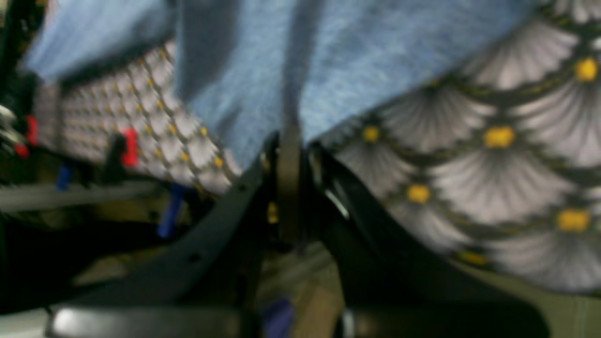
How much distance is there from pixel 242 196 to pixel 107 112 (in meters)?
0.251

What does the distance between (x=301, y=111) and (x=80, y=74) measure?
12.38 inches

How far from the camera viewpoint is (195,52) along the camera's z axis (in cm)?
16.0

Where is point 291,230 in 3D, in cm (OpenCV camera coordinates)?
(-0.4, 2.3, 9.7)

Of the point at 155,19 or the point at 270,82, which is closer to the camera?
the point at 270,82

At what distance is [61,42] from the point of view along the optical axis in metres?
0.327

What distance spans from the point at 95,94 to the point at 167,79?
140 mm

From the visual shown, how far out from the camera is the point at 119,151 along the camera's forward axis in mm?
230

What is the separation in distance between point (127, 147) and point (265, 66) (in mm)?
167

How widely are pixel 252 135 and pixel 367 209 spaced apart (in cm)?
8.6

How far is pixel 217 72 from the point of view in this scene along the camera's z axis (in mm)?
156

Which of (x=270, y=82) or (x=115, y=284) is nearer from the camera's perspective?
(x=115, y=284)

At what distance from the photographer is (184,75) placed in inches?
6.50

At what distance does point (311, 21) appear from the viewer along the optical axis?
0.387 ft

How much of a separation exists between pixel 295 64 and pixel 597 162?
0.112m

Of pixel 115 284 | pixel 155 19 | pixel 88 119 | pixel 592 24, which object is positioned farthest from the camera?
pixel 88 119

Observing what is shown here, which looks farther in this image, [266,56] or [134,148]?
[134,148]

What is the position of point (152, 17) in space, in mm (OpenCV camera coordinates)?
(-115, -118, 198)

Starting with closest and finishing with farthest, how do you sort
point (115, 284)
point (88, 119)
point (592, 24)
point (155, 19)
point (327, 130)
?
point (115, 284) → point (592, 24) → point (327, 130) → point (155, 19) → point (88, 119)

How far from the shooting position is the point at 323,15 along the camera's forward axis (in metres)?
0.114

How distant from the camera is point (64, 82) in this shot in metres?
0.324

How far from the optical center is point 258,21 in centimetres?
13.6

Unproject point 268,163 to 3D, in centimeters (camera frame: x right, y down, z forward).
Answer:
(-1.2, -0.2, 9.4)
